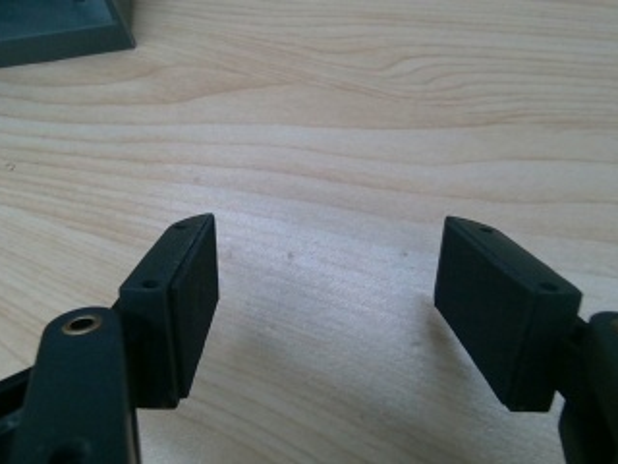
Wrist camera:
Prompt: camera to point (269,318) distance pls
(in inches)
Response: approx. 4.7 in

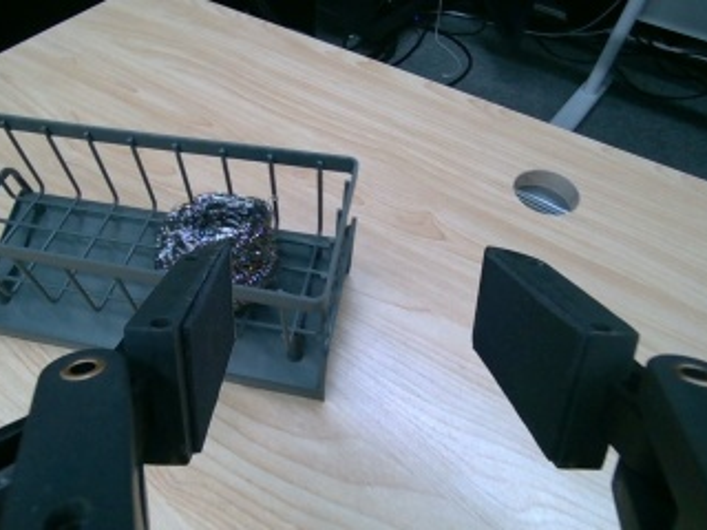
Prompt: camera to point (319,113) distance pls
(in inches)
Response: approx. 17.2 in

